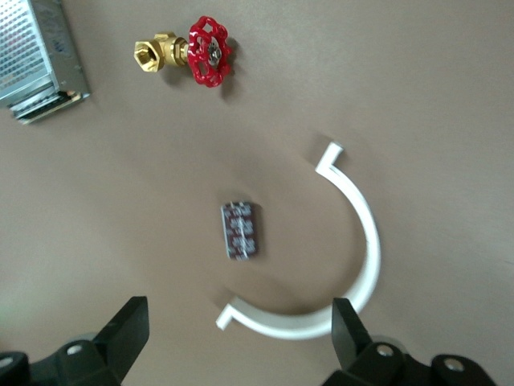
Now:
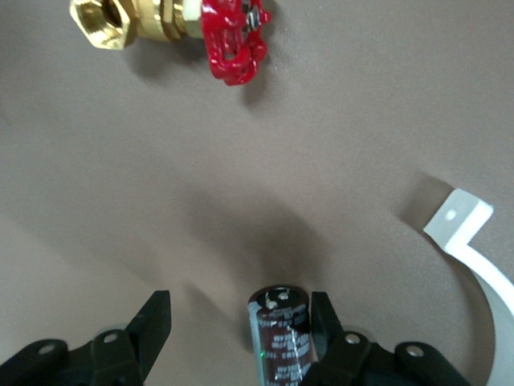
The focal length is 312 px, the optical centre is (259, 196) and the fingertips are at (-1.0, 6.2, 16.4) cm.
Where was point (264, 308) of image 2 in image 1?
[228, 208]
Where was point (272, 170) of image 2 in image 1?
[237, 134]
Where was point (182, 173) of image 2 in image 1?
[190, 137]
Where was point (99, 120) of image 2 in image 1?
[148, 109]
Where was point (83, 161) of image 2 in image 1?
[139, 131]
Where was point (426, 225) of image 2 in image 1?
[318, 162]
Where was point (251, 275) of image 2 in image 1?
[225, 193]
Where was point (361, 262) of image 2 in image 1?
[284, 185]
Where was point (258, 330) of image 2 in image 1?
[224, 219]
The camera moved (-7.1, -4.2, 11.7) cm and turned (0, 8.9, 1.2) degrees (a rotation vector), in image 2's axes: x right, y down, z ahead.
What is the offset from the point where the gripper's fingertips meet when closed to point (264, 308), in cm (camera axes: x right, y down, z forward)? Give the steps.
In image 1: (228, 208)
Lens distortion: small
Without the rotation = (228, 208) rotated by (0, -8.9, -1.2) degrees = (178, 210)
Disparity in y = 210 − 308 = -98 px
Pixels from centre = 210 − 196 = 14 px
Depth = (focal length × move down − pixels from centre × move ahead) / disparity = (312 × (-4.2) − 14 × 11.7) / (-98) = (-1310.4 − 163.8) / (-98) = -1474.2 / (-98) = 15.0 cm
Right of the camera = (x − centre x) × depth / focal length = (264 − 259) × 15.0 / 312 = 0.2 cm
Down from the camera = (y − centre y) × depth / focal length = (308 − 196) × 15.0 / 312 = 5.4 cm
Offset = (right, down, depth) − fingertips = (0.2, 5.4, 15.0) − (-1.0, 6.2, 16.4) = (1.2, -0.8, -1.4) cm
Between the fingers? yes
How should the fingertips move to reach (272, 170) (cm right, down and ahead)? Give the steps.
In image 1: (237, 134)
Lens distortion: small
Without the rotation = (237, 134) rotated by (0, -8.9, -1.2) degrees = (186, 134)
Disparity in x = 186 − 272 = -86 px
Pixels from centre = 186 − 259 = -73 px
Depth = (focal length × move right − pixels from centre × move ahead) / disparity = (312 × (-7.1) − (-73) × 11.7) / (-86) = (-2215.2 − (-854.1)) / (-86) = -1361.1 / (-86) = 15.8 cm
Right of the camera = (x − centre x) × depth / focal length = (272 − 259) × 15.8 / 312 = 0.7 cm
Down from the camera = (y − centre y) × depth / focal length = (170 − 196) × 15.8 / 312 = -1.3 cm
Offset = (right, down, depth) − fingertips = (0.7, -1.3, 15.8) − (-1.0, 6.2, 16.4) = (1.7, -7.5, -0.6) cm
Between the fingers? no
